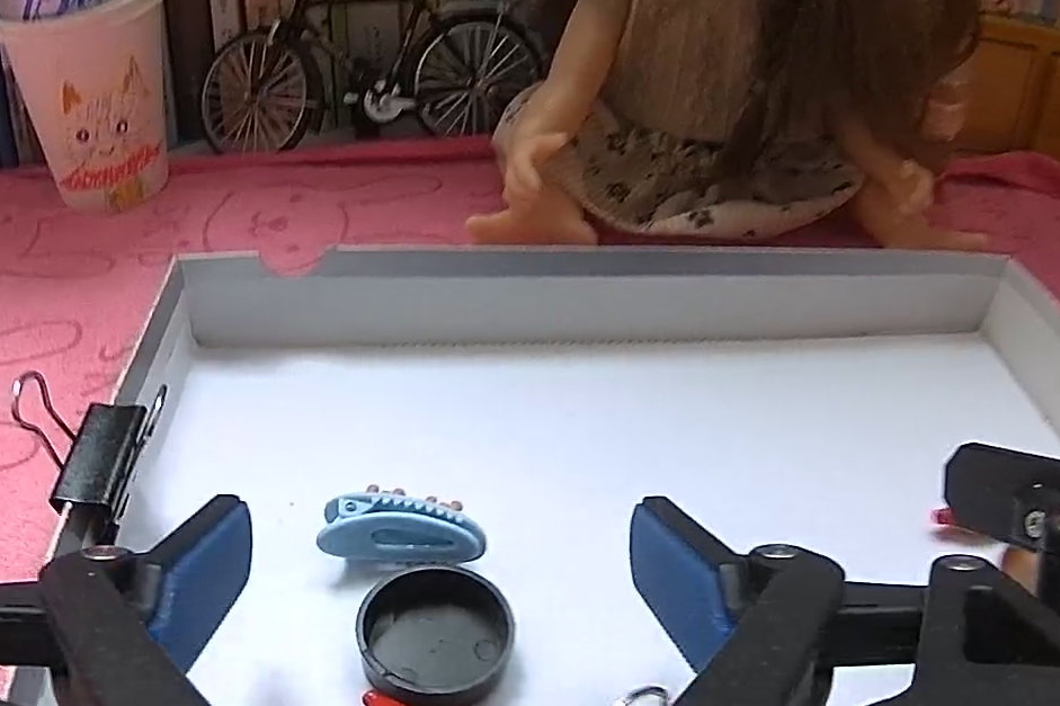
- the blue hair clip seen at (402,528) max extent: 3.7 cm
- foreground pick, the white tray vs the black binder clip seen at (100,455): the black binder clip
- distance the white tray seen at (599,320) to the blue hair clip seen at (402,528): 11.2 cm
